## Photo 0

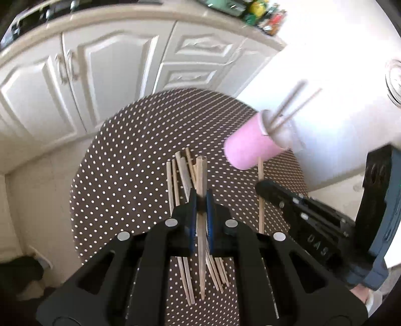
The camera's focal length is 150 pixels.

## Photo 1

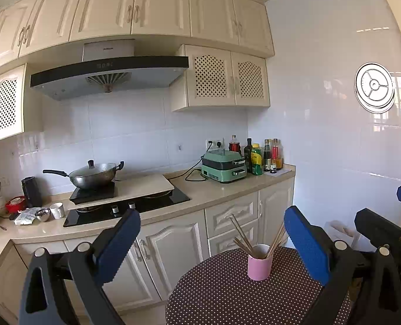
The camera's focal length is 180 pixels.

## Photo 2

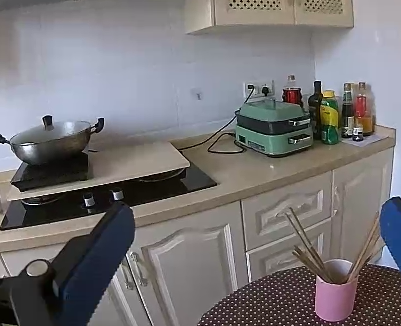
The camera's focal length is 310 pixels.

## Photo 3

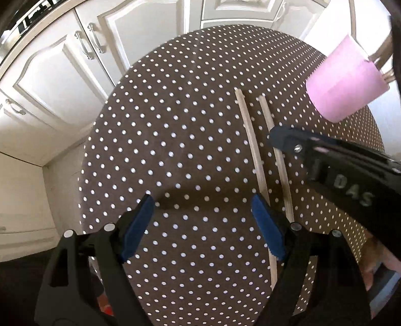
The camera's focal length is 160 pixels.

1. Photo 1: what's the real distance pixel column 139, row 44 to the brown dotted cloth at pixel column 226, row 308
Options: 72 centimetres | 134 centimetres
134 centimetres
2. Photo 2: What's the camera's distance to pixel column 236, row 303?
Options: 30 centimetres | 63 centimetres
63 centimetres
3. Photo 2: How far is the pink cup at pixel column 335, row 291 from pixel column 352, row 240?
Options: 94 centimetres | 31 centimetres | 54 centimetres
94 centimetres
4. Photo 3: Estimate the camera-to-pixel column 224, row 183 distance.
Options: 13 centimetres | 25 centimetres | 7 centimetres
13 centimetres
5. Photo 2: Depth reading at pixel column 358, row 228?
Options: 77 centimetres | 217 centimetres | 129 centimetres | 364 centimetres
129 centimetres
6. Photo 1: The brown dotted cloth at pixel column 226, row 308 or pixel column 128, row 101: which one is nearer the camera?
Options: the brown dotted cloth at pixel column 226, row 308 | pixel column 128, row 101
the brown dotted cloth at pixel column 226, row 308
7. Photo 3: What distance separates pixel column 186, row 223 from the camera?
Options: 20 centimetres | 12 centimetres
12 centimetres
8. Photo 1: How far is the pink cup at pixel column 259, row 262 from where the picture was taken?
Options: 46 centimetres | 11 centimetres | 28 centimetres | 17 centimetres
46 centimetres
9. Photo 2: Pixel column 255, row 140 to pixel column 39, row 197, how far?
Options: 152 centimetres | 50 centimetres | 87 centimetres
87 centimetres
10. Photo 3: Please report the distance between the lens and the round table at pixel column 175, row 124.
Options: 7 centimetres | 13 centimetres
13 centimetres
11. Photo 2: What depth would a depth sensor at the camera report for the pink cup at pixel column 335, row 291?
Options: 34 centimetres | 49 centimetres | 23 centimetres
49 centimetres
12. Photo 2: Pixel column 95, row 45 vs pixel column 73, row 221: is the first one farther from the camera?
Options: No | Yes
Yes
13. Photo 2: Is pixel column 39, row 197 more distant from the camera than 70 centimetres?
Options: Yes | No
Yes
